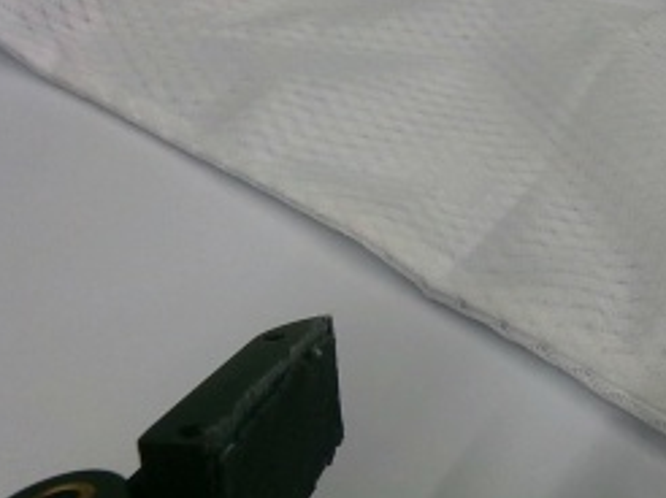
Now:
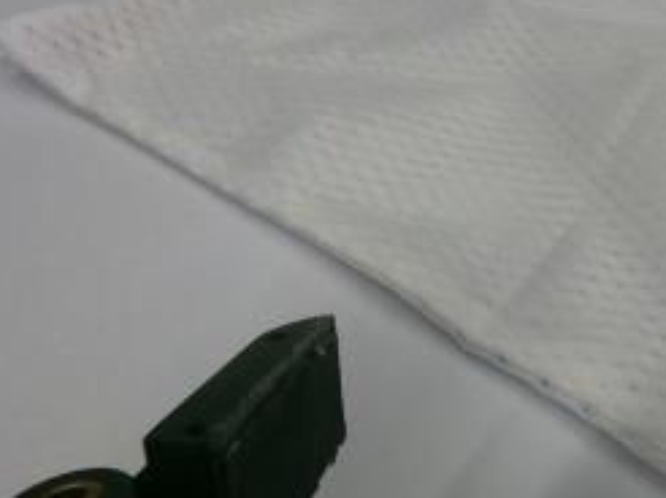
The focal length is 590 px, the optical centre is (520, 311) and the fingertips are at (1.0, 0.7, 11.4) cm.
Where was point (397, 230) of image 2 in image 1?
[363, 188]
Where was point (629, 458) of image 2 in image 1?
[585, 393]
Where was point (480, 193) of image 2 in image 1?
[445, 156]
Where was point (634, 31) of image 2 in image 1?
[595, 6]
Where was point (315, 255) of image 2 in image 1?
[282, 211]
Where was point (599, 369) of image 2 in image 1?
[556, 311]
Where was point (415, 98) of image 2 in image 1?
[382, 69]
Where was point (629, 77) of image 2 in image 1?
[588, 48]
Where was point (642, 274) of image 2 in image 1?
[600, 227]
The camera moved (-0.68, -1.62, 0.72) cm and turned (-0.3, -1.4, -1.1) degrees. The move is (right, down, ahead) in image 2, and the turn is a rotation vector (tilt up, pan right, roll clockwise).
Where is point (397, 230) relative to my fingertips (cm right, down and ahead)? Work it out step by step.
Match in image 1: (363, 188)
Lens distortion: small
With the camera's turn undone = (363, 188) rotated by (0.3, 1.4, 1.1) degrees = (381, 183)
Shift in y = 183 - 230 = -47 px
Pixels from centre = 183 - 311 = -128 px
Depth = (focal length * move down - pixels from centre * move ahead) / shift = (590 * (-1.62) - (-128) * 0.72) / (-47) = (-955.8 - (-92.16)) / (-47) = -863.64 / (-47) = 18.4 cm
Right of the camera = (x - centre x) * depth / focal length = (397 - 520) * 18.4 / 590 = -3.8 cm
Down from the camera = (y - centre y) * depth / focal length = (230 - 311) * 18.4 / 590 = -2.5 cm
From the fingertips = (right, down, depth) - fingertips = (-3.8, -2.5, 18.4) - (1.0, 0.7, 11.4) = (-4.8, -3.2, 7.0) cm
Between the fingers? no
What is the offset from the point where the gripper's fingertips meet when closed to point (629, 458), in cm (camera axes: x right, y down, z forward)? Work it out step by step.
Match in image 1: (585, 393)
Lens distortion: small
With the camera's turn undone = (585, 393) rotated by (0.3, 1.4, 1.1) degrees = (598, 391)
Shift in y = 391 - 458 = -67 px
Pixels from centre = 391 - 311 = 80 px
Depth = (focal length * move down - pixels from centre * move ahead) / shift = (590 * (-1.62) - 80 * 0.72) / (-67) = (-955.8 - 57.6) / (-67) = -1013.4 / (-67) = 15.1 cm
Right of the camera = (x - centre x) * depth / focal length = (629 - 520) * 15.1 / 590 = 2.8 cm
Down from the camera = (y - centre y) * depth / focal length = (458 - 311) * 15.1 / 590 = 3.8 cm
From the fingertips = (right, down, depth) - fingertips = (2.8, 3.8, 15.1) - (1.0, 0.7, 11.4) = (1.8, 3.1, 3.7) cm
Between the fingers? no
